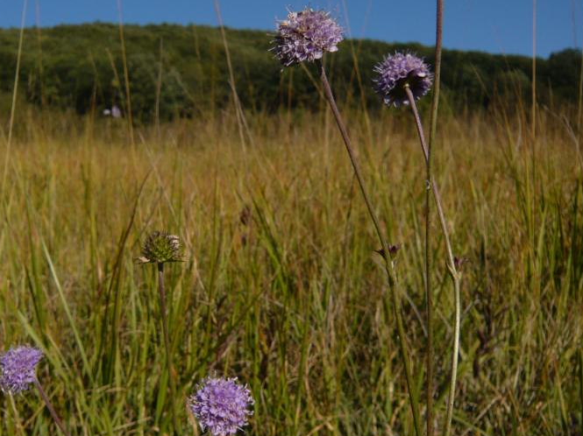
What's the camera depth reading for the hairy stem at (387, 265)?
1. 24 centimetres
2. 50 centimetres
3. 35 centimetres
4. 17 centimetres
1.
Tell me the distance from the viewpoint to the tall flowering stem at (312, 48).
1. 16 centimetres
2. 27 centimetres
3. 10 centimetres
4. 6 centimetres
2.
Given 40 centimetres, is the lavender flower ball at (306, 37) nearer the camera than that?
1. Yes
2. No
1.
